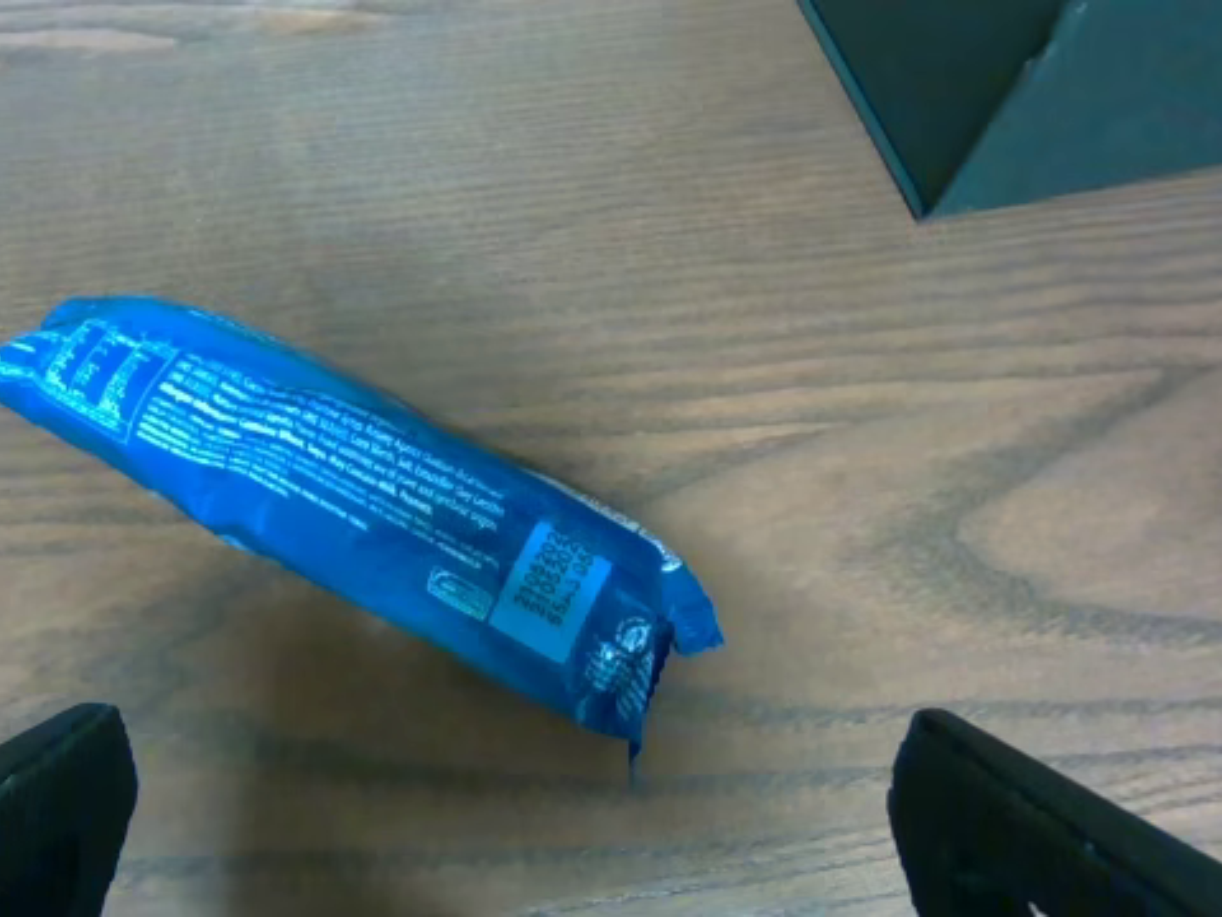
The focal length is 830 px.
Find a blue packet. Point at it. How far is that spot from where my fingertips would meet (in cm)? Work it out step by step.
Where the fingertips would meet: at (497, 754), depth ≈ 9.5 cm
Blue packet: at (291, 457), depth ≈ 17.6 cm
Forward = object depth - fingertip depth = 17.6 - 9.5 = 8.1 cm
Right of the fingertips ≈ -4.5 cm
Down from the fingertips ≈ -3.5 cm
Total distance = √(forward² + right² + down²) = √(8.1² + (-4.5)² + (-3.5)²) = 9.9 cm
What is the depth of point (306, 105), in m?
0.268
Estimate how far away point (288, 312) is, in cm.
23.6
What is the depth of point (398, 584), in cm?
17.2
